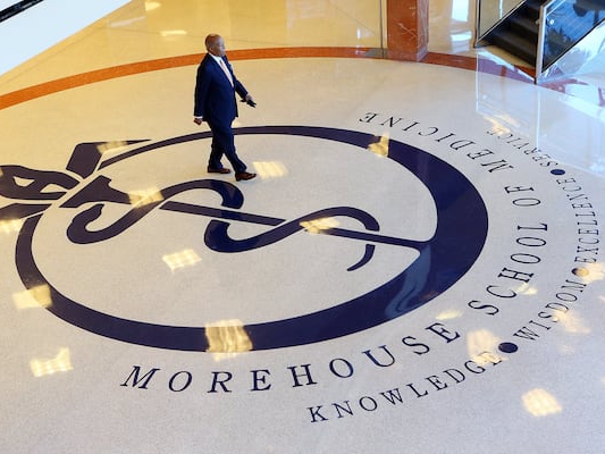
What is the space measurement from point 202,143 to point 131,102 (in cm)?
162

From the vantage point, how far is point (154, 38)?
40.4ft

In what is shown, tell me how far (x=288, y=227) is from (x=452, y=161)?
1.92 m

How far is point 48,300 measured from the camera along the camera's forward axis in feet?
21.4

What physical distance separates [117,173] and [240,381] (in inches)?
143

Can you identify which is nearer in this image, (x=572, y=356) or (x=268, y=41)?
(x=572, y=356)

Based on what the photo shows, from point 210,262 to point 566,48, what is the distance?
5.44 meters

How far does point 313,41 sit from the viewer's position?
38.3 ft

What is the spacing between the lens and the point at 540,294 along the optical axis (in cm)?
616

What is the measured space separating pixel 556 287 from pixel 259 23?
7.73 m

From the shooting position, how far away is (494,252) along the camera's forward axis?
21.9 feet

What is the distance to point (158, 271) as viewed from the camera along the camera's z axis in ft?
22.3

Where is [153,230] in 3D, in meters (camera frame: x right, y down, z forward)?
(-1.33, 0.04, 7.39)

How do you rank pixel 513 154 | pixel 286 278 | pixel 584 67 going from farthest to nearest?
pixel 584 67
pixel 513 154
pixel 286 278

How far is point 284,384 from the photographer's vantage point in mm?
5464

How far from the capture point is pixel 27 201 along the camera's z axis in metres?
8.03

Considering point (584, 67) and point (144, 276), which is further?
point (584, 67)

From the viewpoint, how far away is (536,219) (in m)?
7.07

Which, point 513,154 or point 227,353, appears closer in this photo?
point 227,353

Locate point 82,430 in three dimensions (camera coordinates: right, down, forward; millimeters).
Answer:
(-1380, 1277, 5180)

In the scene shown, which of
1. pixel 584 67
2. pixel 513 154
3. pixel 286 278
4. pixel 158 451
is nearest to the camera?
pixel 158 451

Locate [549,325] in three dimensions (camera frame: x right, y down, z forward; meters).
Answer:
(1.72, 0.68, 5.82)

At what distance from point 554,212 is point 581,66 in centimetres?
369
